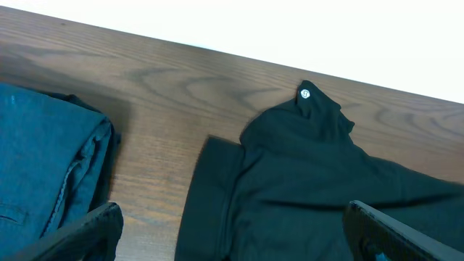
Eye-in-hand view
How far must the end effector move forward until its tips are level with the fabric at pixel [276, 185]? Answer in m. 0.269 metres
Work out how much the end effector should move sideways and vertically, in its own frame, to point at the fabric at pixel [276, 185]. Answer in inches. 3.0 inches right and 8.0 inches down
